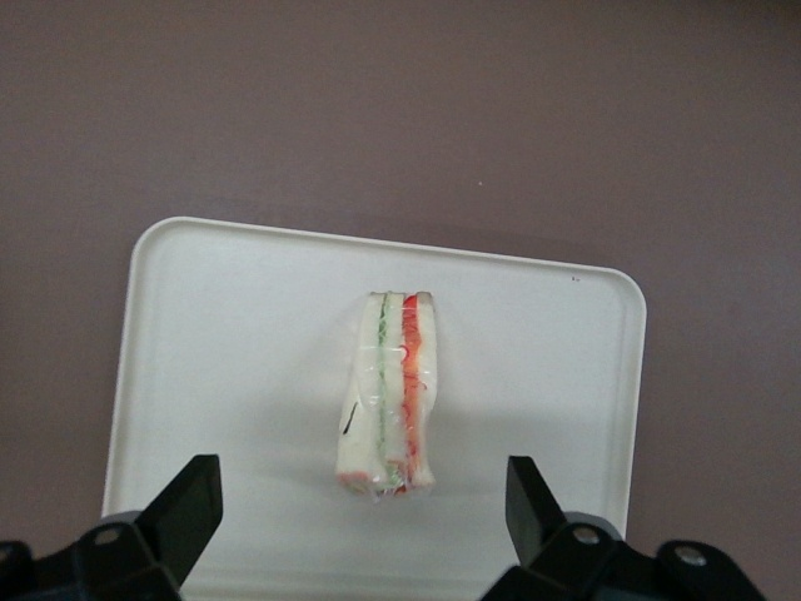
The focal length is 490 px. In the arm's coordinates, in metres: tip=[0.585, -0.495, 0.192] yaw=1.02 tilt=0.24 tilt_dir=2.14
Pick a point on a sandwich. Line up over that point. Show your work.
Sandwich: at (391, 392)
Where the gripper would land: (360, 403)
Offset right in the image ≈ 0.019 m
Offset up in the image ≈ 0.008 m
Image right, in the arm's axes = (cos(yaw), sin(yaw)) = (cos(1.02), sin(1.02)) = (0.523, 0.852)
Image up, in the arm's axes = (-sin(yaw), cos(yaw)) = (-0.852, 0.523)
Move = offset right * image right + offset up * image up = 0.019 * (0.523, 0.852) + 0.008 * (-0.852, 0.523) = (0.003, 0.020) m
Goal = tip + move = (0.585, -0.495) + (0.003, 0.020) = (0.588, -0.475) m
Distance to move = sqrt(0.003^2 + 0.020^2) = 0.02022 m
Lined up before the move (within 0.02 m)? 0.02022 >= 0.02, so no
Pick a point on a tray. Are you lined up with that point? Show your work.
Tray: at (227, 326)
Where the gripper would land: (360, 403)
Offset right in the image ≈ -0.093 m
Offset up in the image ≈ 0.048 m
Image right, in the arm's axes = (cos(yaw), sin(yaw)) = (cos(1.02), sin(1.02)) = (0.523, 0.852)
Image up, in the arm's axes = (-sin(yaw), cos(yaw)) = (-0.852, 0.523)
Move = offset right * image right + offset up * image up = -0.093 * (0.523, 0.852) + 0.048 * (-0.852, 0.523) = (-0.090, -0.054) m
Goal = tip + move = (0.585, -0.495) + (-0.090, -0.054) = (0.495, -0.549) m
Distance to move = sqrt((-0.090)^2 + (-0.054)^2) = 0.105 m
Lined up (within 0.02 m)? 0.105 >= 0.02, so no
